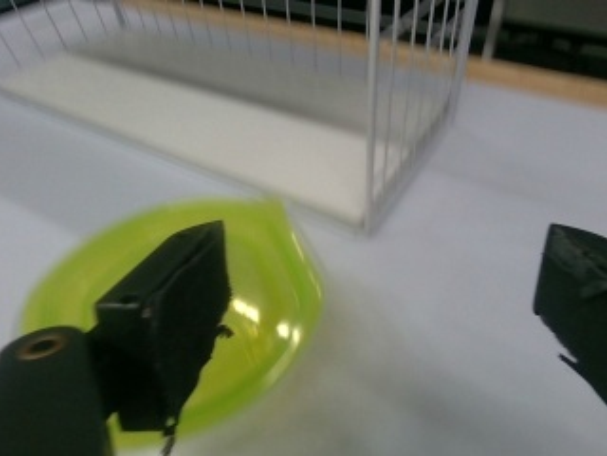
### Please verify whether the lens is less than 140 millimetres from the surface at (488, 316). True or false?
False

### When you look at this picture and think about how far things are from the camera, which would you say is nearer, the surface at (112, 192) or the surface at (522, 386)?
The surface at (522, 386)

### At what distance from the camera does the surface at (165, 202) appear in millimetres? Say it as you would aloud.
Two hundred ninety-three millimetres

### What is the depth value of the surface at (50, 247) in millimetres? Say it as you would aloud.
Two hundred seventy-one millimetres

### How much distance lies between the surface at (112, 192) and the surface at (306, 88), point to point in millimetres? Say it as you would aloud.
One hundred seventy-seven millimetres

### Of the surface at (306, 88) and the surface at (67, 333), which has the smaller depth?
The surface at (67, 333)

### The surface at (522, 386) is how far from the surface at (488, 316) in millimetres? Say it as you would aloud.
Thirty-eight millimetres

